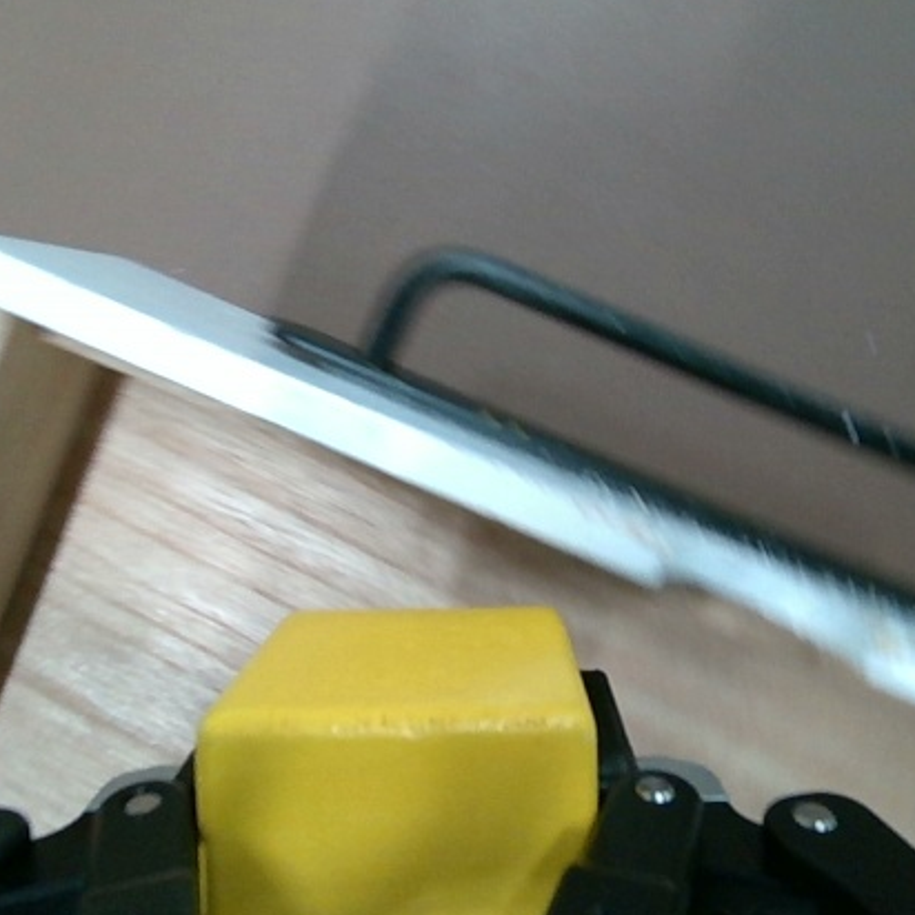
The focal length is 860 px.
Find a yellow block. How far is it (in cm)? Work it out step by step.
Pixel: (396, 760)
Edge pixels: (196, 768), (596, 768)
Size in pixels = 596 - 196 = 400 px
Physical size ~ 5.0 cm
Distance = focal length * physical size / size in pixels = 860 * 5.0 / 400 = 10.8 cm
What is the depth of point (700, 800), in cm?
11.2
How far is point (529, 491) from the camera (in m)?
0.142
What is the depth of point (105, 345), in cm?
14.3
